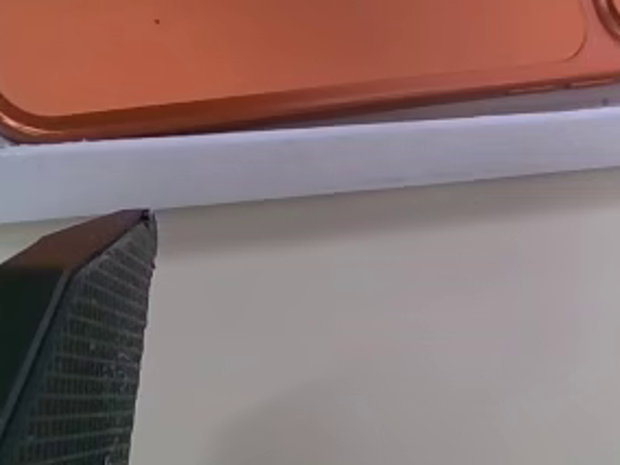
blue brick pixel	not in view
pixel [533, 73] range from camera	16.7 cm
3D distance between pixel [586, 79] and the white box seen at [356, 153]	5.5 cm
